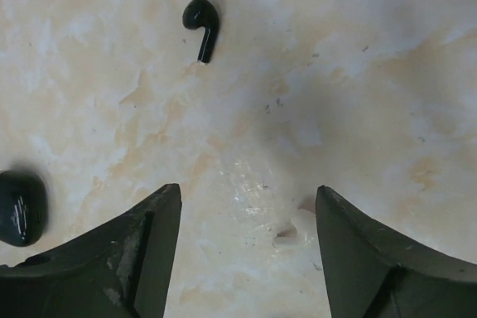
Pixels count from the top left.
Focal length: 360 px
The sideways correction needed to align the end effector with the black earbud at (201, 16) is 2 centimeters left.
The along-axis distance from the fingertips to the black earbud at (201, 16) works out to 8 centimeters.
